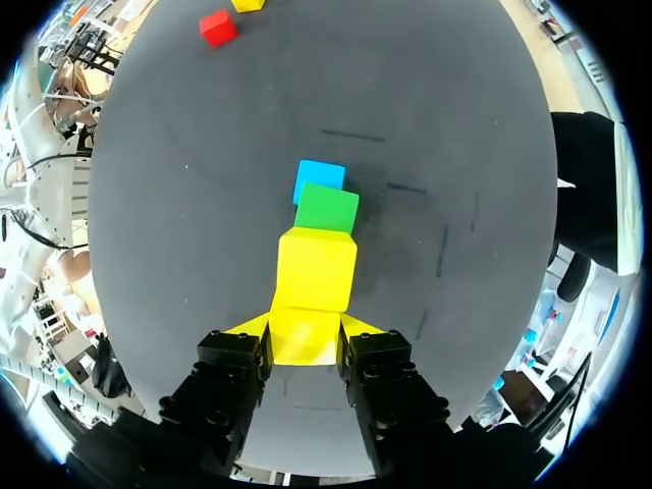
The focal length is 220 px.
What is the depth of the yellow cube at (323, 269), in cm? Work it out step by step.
Physical span ≈ 2.9 cm
Opposite edges: (279, 265), (353, 273)
Span in the image = sqrt((353 - 279)^2 + (273 - 265)^2) = 74 px
Distance from the camera = focal length * physical span / span in the image = 220 * 2.9 / 74 = 8.6 cm
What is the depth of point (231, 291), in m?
0.186
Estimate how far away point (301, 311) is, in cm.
8.6
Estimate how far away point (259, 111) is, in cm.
15.7
